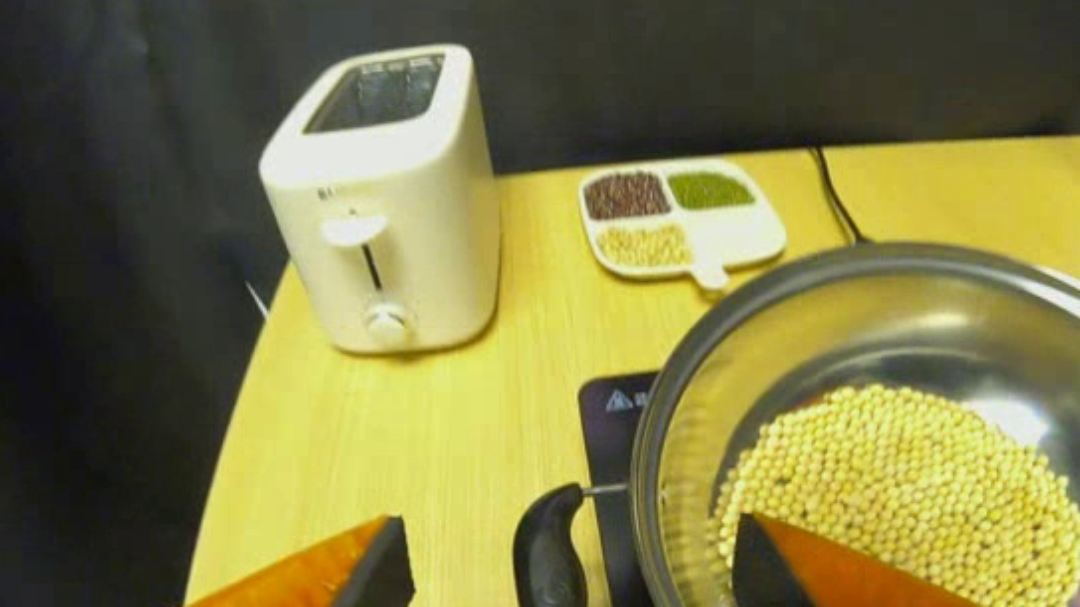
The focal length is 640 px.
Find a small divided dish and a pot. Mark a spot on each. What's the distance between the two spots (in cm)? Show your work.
Small divided dish: pixel (683, 221), depth ~ 50.2 cm
Pot: pixel (947, 321), depth ~ 26.9 cm
Difference in the image plane ~ 11.4 cm
Depth difference = 50.2 - 26.9 = 23.3 cm
Straight-line distance = sqrt(difference in the image plane**2 + depth difference**2) = sqrt(11.4**2 + 23.3**2) = 25.9 cm
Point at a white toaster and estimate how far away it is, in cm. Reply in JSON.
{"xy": [380, 192], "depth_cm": 32.3}
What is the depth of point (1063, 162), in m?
0.585
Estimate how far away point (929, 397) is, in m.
0.270
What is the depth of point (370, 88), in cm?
46.1
